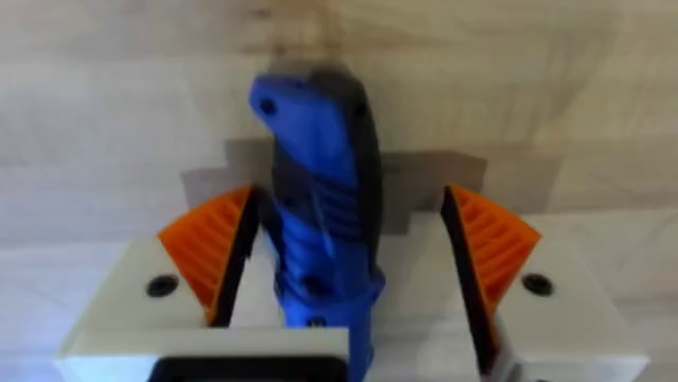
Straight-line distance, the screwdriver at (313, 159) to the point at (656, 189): 19.5 cm.
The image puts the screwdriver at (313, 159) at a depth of 18.6 cm.
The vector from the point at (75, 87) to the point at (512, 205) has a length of 22.5 cm.
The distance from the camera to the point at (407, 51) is 17.2 cm.
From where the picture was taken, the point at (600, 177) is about 21.3 cm away.
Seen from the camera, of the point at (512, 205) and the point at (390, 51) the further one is the point at (512, 205).
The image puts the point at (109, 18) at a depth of 15.7 cm.
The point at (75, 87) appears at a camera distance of 17.0 cm.
